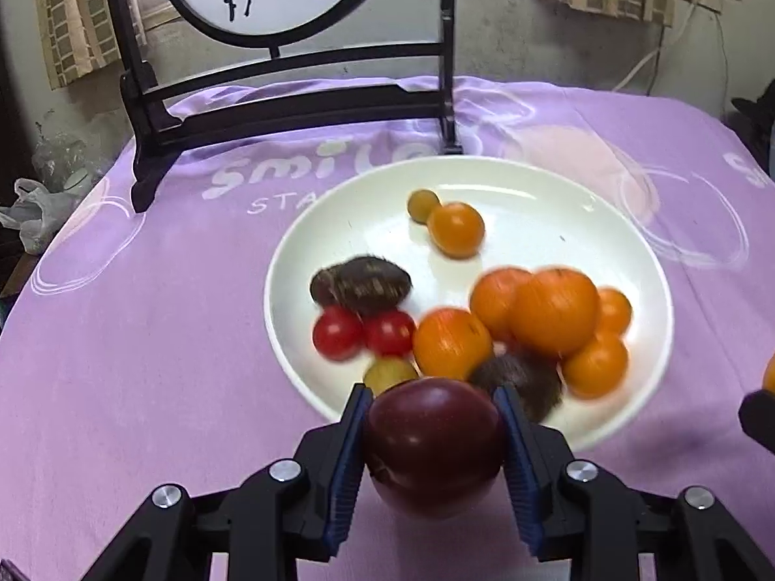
[request] With left and right reversed by mistake, which of the dark red fruit located at x=338, y=334 or the small orange fruit located at x=457, y=225 would be picked as 'the one on the left'?
[reply] the small orange fruit
[request] To line the small orange fruit located at x=457, y=225 up horizontally with the dark red fruit located at x=338, y=334 in the image, which way should it not slide, right or left?
[reply] right
[request] Which of the image's two halves, left or right, should you print if you want the part of the white plate located at x=541, y=219 in the print?
[reply] right
